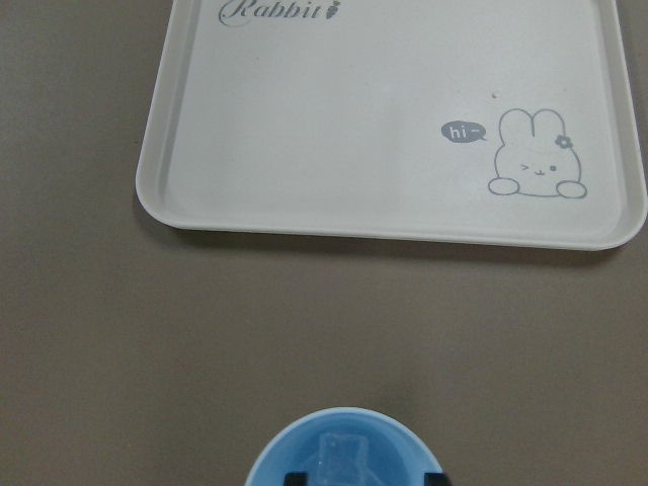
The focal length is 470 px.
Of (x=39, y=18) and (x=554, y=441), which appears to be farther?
(x=39, y=18)

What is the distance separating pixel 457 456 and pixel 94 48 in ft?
1.161

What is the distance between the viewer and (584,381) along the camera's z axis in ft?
0.835

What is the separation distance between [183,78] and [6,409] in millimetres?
229

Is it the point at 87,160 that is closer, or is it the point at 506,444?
the point at 506,444

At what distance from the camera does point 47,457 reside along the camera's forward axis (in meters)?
0.250

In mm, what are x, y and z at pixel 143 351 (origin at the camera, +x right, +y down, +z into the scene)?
(-103, 63, 266)

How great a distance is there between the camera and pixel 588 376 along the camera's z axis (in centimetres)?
25.5

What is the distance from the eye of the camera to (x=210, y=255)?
0.283 metres

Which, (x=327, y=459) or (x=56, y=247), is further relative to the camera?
(x=56, y=247)

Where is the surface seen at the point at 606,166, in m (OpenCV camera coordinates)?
(0.177, -0.047, 0.293)

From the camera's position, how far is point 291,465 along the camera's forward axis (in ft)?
0.625

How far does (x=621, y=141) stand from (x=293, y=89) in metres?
0.214

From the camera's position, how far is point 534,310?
26.7 centimetres

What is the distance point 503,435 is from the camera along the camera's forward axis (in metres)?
0.247

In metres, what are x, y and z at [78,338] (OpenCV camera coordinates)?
(-0.142, 0.056, 0.270)

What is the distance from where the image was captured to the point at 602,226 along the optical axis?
0.921 feet

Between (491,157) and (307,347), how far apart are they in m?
0.165

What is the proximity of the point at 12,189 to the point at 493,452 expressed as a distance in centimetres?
32.8

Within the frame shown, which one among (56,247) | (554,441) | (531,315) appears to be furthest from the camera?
(56,247)

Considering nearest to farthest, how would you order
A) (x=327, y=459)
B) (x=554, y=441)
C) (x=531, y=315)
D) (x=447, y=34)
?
(x=327, y=459) → (x=554, y=441) → (x=531, y=315) → (x=447, y=34)

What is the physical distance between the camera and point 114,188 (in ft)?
0.981

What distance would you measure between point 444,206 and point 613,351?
4.84 inches
